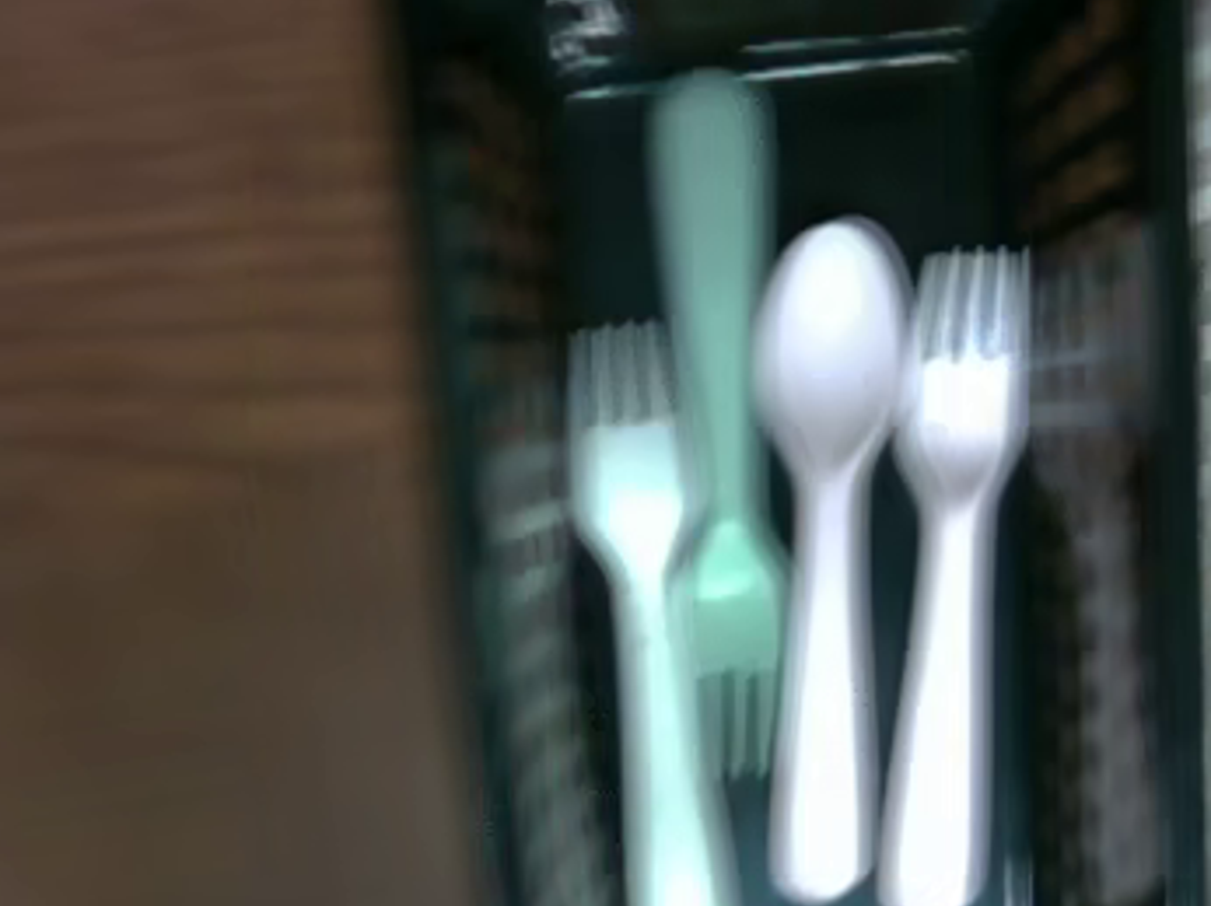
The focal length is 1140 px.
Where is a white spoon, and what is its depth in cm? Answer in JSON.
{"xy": [827, 323], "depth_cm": 26.3}
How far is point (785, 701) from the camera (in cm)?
27.9
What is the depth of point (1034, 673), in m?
0.274
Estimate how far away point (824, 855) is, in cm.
28.3
